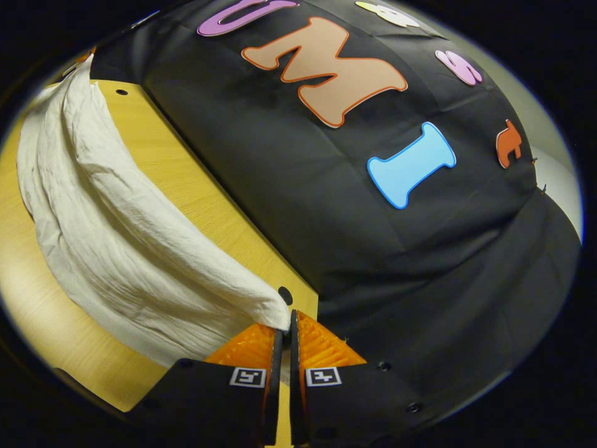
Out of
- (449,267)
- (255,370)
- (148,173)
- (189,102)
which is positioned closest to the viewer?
(255,370)

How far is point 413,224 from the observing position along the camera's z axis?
51.7 cm

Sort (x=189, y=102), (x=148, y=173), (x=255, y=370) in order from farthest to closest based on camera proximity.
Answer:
(x=189, y=102) > (x=148, y=173) > (x=255, y=370)

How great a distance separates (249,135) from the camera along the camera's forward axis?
0.48 m

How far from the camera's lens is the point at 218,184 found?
53.7cm

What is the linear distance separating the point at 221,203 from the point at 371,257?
1.482 ft

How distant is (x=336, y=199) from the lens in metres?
0.51

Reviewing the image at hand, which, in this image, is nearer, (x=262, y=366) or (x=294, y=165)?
(x=262, y=366)

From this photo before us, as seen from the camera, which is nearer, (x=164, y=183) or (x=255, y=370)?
(x=255, y=370)

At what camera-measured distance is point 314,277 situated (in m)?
0.62

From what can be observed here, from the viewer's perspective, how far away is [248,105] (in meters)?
0.44

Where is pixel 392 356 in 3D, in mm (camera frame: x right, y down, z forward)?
(326, 498, 476)

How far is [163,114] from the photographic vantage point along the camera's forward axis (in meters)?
0.47

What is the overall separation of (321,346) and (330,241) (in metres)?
0.47

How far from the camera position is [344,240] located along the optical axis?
1.787 feet

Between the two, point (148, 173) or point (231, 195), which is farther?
point (231, 195)

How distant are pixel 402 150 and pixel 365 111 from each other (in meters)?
0.15

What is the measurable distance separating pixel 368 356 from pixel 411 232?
483 mm

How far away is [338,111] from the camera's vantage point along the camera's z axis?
431mm

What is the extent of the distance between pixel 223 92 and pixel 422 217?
2.304ft

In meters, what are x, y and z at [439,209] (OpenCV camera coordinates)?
(0.429, -0.053, 0.501)

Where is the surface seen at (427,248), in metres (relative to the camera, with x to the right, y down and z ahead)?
(0.412, 0.085, 0.540)

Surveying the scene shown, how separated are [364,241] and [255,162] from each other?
38.3 centimetres
